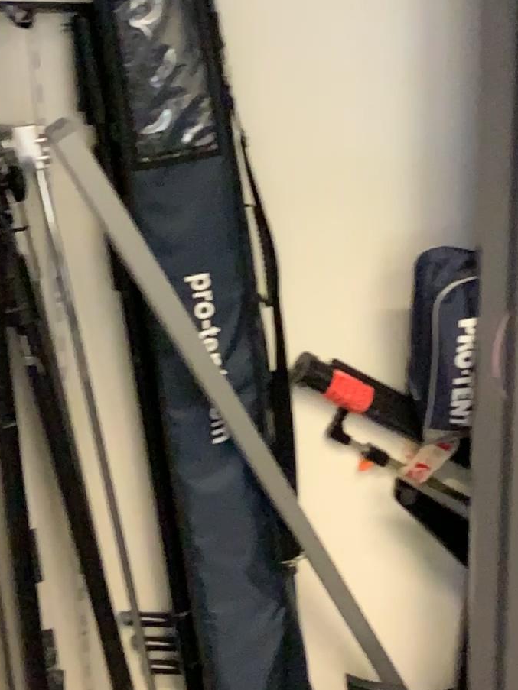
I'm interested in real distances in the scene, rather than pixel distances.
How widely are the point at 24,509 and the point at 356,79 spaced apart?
87 centimetres

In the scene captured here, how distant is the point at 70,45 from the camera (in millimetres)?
1846

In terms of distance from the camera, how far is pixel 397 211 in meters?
2.07

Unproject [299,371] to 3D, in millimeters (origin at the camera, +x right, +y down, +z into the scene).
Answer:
(71, 46, 2108)

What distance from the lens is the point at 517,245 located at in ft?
5.95

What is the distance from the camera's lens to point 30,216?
1.90m

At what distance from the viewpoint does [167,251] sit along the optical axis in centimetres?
177

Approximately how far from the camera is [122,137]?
1.76m

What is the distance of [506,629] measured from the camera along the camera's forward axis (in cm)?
205

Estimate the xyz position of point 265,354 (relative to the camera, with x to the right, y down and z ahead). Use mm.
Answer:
(11, 15, 2017)

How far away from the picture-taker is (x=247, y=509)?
1.96 m

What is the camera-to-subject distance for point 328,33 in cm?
194

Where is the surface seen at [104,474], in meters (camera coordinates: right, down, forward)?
(-0.25, 0.21, 2.06)
